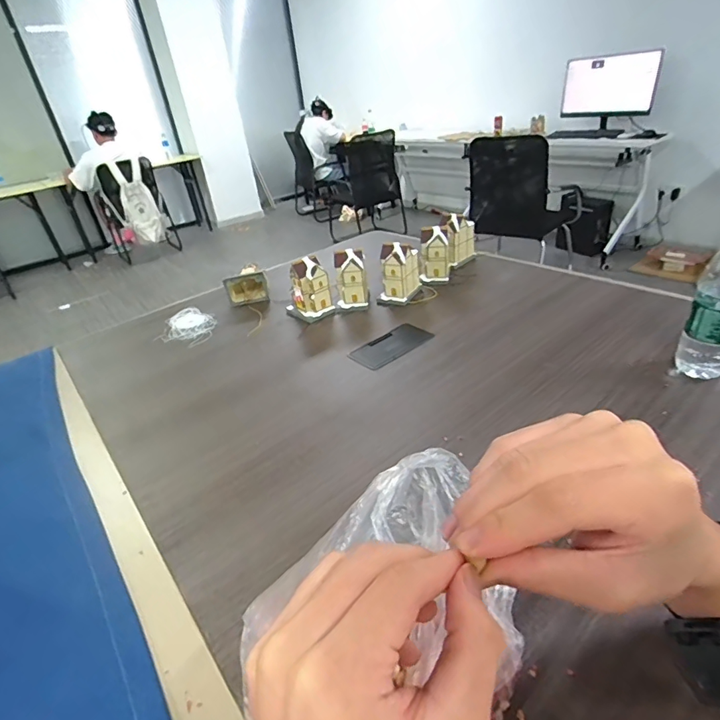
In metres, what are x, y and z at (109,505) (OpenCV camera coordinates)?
(-0.326, 0.190, 0.573)

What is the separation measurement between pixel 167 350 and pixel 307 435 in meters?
0.45

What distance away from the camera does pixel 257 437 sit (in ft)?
2.21

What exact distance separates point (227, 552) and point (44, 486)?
318 mm

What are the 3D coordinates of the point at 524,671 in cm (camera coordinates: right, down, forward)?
(13.6, 25.8, 36.3)

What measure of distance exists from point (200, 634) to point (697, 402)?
68.9 centimetres

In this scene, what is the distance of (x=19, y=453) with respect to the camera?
683mm

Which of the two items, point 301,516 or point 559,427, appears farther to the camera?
point 301,516

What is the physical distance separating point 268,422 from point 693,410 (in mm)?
616

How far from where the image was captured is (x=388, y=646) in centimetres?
14.2

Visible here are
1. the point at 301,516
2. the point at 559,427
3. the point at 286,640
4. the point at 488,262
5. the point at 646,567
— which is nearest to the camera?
the point at 286,640

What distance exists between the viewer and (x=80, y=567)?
0.50m

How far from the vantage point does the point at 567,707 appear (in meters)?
0.34

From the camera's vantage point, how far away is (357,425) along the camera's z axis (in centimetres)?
65.6

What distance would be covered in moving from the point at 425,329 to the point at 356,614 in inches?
29.80

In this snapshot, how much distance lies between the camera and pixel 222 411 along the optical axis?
73.7 cm

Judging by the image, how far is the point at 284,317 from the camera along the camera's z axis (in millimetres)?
1009

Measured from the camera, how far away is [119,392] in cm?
80.9

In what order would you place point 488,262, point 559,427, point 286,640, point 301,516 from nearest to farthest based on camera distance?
point 286,640, point 559,427, point 301,516, point 488,262

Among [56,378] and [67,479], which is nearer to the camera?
[67,479]

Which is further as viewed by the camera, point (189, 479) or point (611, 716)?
point (189, 479)

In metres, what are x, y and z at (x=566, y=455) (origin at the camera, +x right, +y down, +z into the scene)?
(0.088, 0.041, 0.188)

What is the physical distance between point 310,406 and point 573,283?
67.3cm
